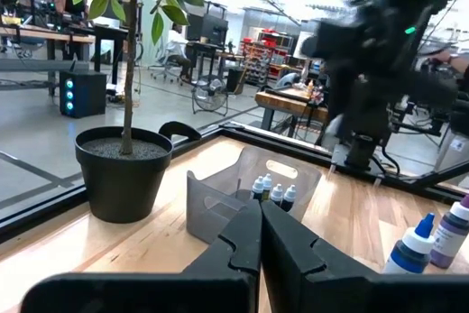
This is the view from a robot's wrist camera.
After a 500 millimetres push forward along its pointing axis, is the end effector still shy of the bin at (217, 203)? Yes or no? no
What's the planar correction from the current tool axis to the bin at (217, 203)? left by 34 millimetres, down by 107 millimetres
